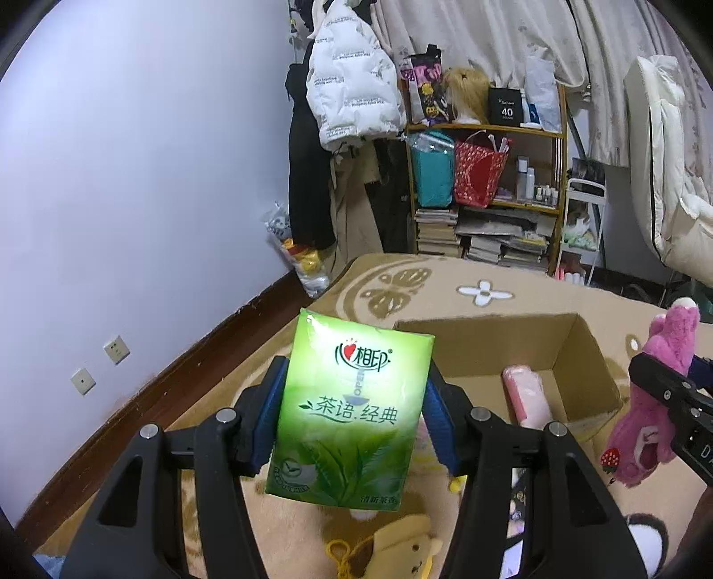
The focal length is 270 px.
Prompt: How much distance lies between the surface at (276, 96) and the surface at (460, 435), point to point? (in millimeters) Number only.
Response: 1476

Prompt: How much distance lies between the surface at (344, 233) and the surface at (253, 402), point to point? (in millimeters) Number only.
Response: 1204

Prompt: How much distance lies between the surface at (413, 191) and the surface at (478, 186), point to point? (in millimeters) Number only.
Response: 303

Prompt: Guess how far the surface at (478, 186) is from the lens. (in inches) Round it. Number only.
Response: 37

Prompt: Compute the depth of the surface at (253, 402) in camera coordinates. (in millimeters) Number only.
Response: 80

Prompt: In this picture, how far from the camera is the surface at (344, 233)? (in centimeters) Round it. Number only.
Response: 125

